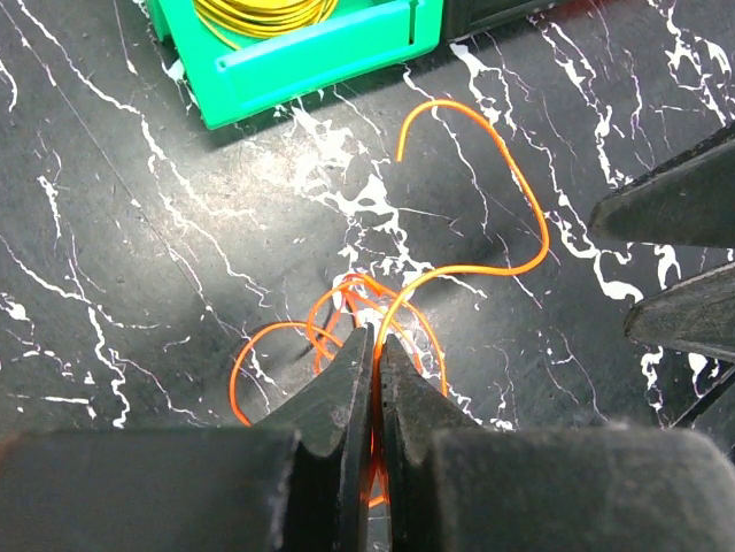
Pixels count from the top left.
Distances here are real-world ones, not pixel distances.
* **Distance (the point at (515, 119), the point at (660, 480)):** 291mm
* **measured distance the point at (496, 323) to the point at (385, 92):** 145mm
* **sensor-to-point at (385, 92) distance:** 269mm
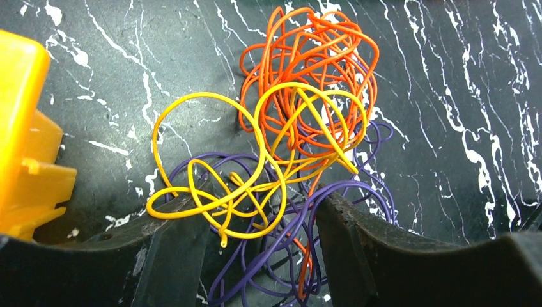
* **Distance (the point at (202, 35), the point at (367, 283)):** 149mm
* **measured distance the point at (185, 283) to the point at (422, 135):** 226mm
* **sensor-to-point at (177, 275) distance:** 90mm
